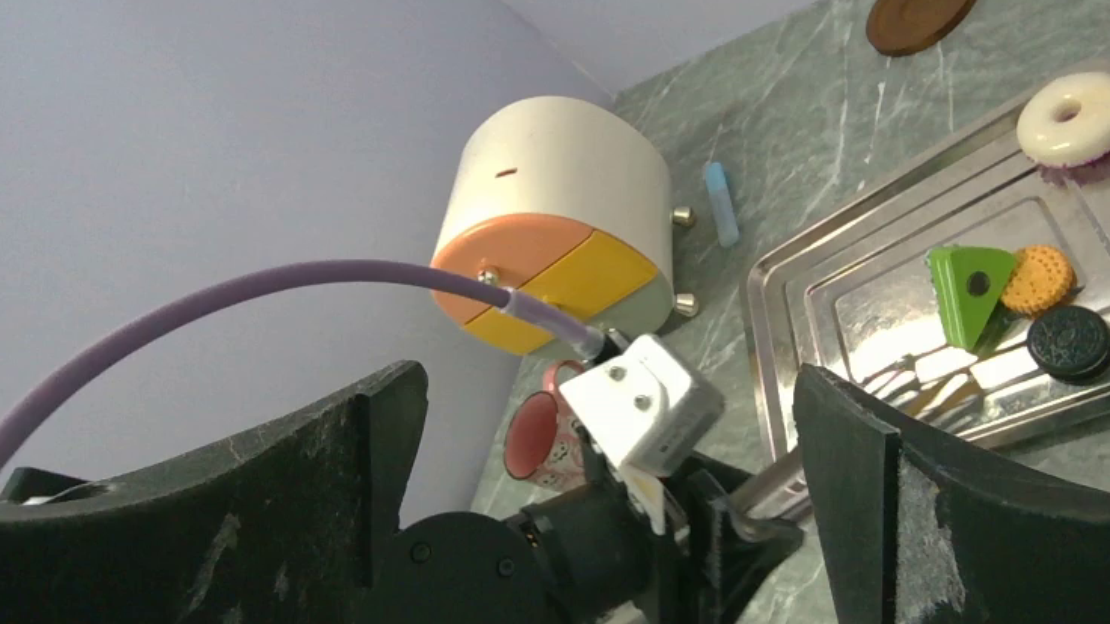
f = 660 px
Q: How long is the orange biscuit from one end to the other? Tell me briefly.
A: The true length of the orange biscuit, not its pixel size, is 2.0 inches.
